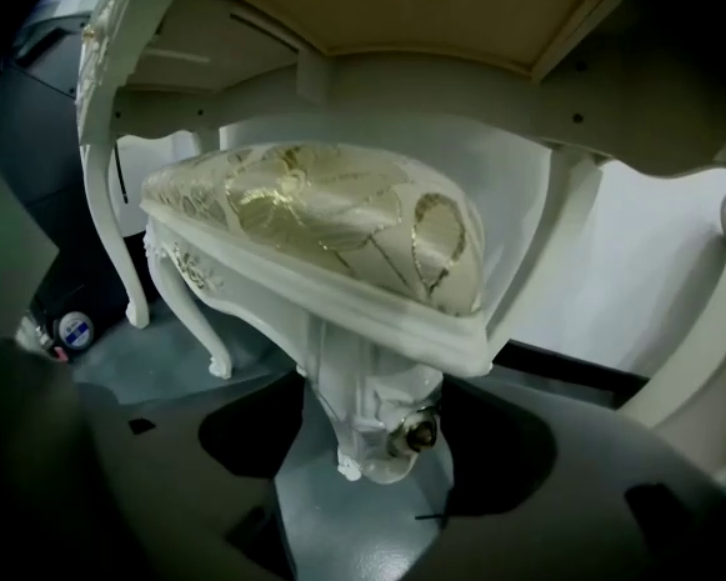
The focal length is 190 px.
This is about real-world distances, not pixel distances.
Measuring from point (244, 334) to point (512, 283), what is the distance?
0.645 meters

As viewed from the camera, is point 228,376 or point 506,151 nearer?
point 506,151

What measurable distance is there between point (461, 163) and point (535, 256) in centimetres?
22.3

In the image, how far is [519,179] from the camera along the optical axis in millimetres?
263

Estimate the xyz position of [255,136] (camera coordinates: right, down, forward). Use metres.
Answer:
(-0.317, -0.450, 0.410)

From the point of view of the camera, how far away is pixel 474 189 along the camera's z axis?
30.9 centimetres

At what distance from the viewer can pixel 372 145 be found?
33.8cm

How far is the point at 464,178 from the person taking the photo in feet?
1.011

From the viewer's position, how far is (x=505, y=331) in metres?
0.332

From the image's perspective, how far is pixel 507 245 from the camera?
1.017ft

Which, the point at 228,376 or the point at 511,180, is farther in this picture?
the point at 228,376

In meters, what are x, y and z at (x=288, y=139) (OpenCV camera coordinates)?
(-0.196, -0.392, 0.387)

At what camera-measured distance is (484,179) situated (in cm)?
29.3

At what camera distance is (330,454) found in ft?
0.873

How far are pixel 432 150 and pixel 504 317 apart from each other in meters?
0.363

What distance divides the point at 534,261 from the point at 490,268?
9.9cm
